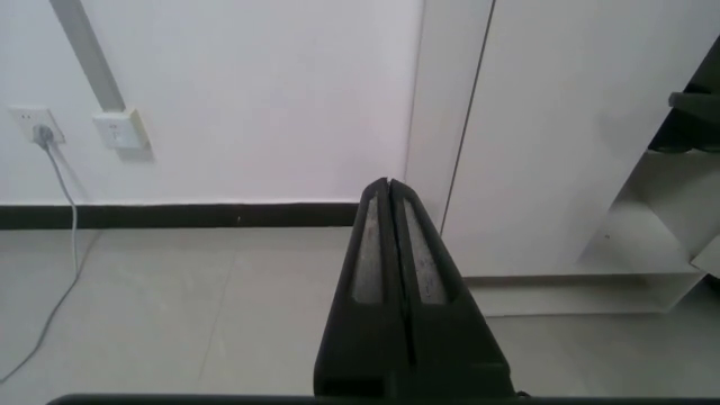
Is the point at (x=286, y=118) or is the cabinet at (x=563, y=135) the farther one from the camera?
The point at (x=286, y=118)
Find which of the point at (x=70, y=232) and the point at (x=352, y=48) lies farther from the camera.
The point at (x=70, y=232)
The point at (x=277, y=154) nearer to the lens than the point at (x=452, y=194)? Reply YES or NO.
NO
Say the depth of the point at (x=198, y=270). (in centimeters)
84.1 centimeters
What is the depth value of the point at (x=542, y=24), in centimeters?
40.1 centimeters
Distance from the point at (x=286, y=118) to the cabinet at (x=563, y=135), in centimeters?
52.0 centimeters
